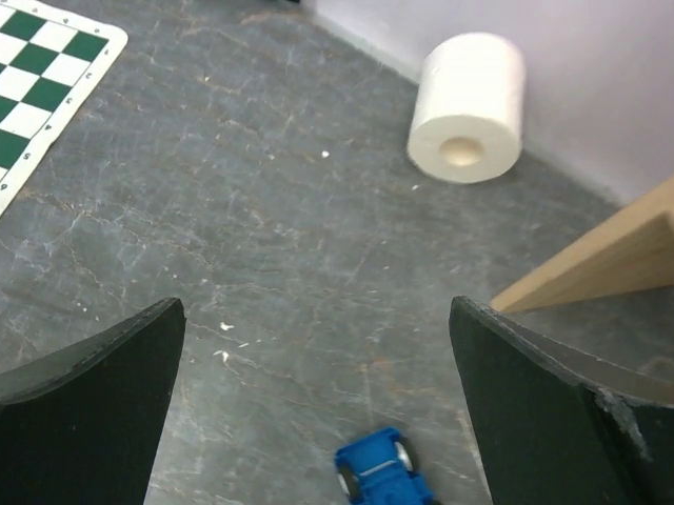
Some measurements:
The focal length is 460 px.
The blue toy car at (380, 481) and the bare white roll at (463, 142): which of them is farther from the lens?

the bare white roll

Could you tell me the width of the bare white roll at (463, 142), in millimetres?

around 93 millimetres

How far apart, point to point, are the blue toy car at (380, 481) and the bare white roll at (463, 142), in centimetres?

around 30.2 centimetres

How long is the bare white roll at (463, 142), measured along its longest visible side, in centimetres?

around 13.8 centimetres

